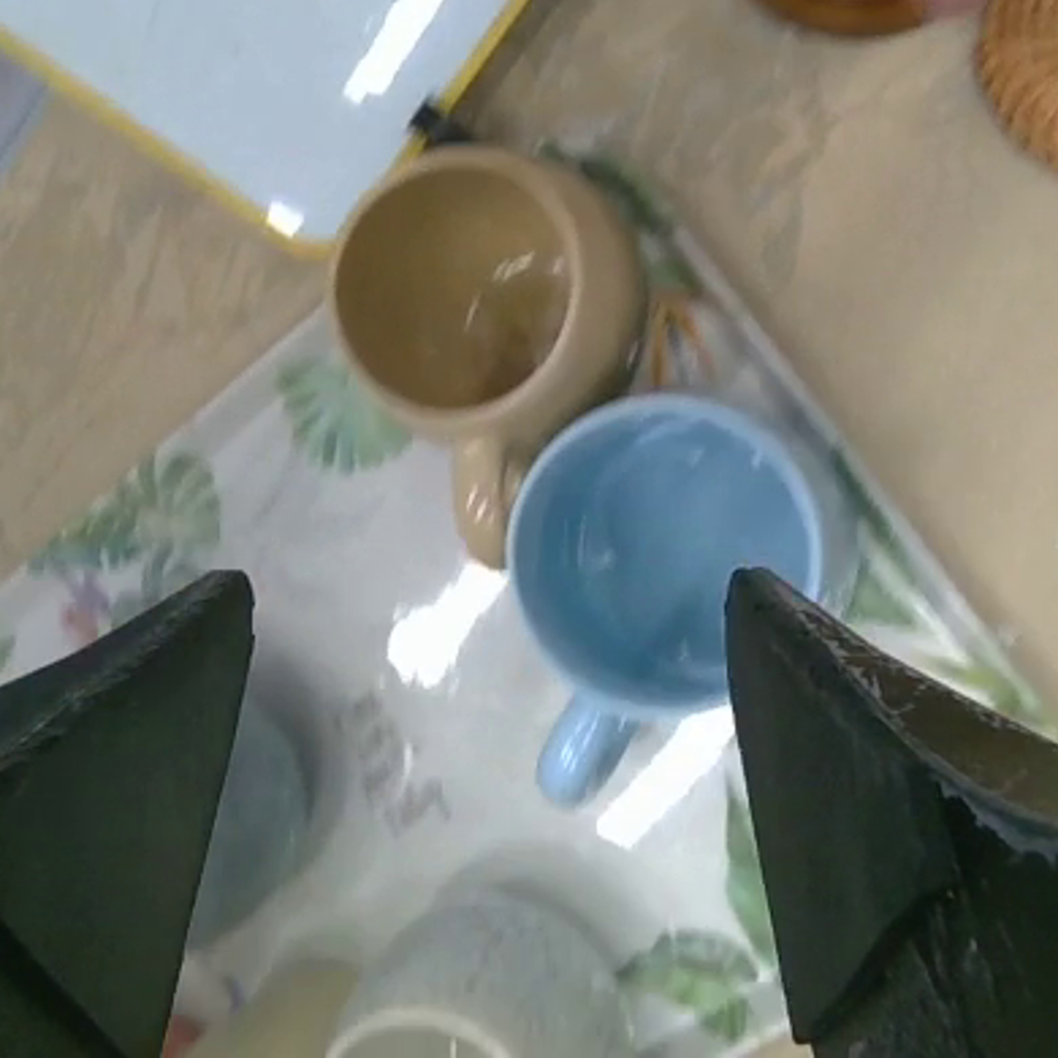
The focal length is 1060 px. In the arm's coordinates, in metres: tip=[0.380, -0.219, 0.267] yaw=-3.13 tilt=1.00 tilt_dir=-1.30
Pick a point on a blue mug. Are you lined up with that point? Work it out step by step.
Blue mug: at (660, 495)
Spot straight below the gripper: (769, 564)
Gap right in the image ~ -0.034 m
Gap up in the image ~ 0.023 m
Image right, in the arm's axes = (cos(yaw), sin(yaw)) = (cos(-3.13), sin(-3.13)) = (-1.000, -0.012)
Image up, in the arm's axes = (-sin(yaw), cos(yaw)) = (0.012, -1.000)
Move = gap right * image right + gap up * image up = -0.034 * (-1.000, -0.012) + 0.023 * (0.012, -1.000) = (0.034, -0.023) m
New position = tip + move = (0.380, -0.219) + (0.034, -0.023) = (0.414, -0.242) m
Distance to move = sqrt(0.034**2 + (-0.023)**2) = 0.041 m
Lined up (within 0.02 m)? 0.041 >= 0.02, so no
